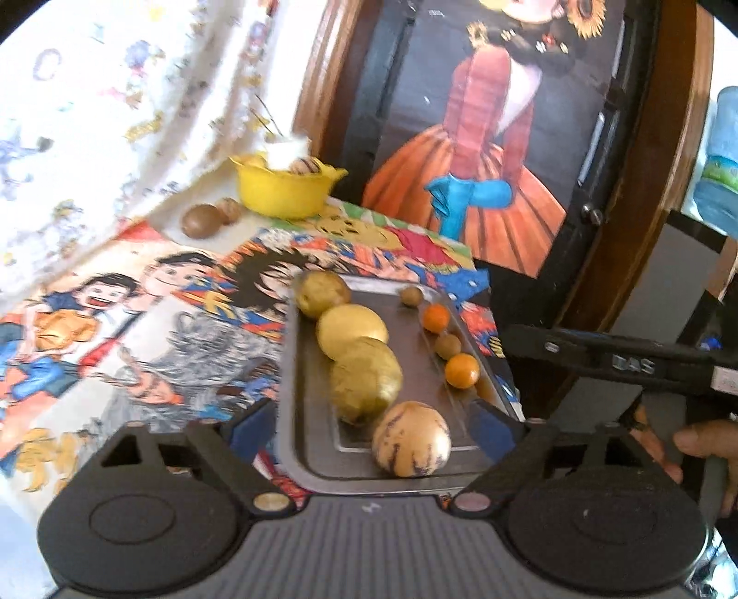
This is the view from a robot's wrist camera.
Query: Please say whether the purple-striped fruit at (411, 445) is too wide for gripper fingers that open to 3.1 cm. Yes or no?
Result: Yes
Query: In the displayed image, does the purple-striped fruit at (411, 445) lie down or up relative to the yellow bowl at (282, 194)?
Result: down
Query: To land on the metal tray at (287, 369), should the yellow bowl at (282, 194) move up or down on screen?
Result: down
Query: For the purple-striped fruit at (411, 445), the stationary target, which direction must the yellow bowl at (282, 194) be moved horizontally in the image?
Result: right
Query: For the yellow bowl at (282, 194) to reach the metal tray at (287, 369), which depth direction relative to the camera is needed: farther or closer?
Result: closer
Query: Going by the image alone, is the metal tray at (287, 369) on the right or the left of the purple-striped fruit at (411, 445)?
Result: left
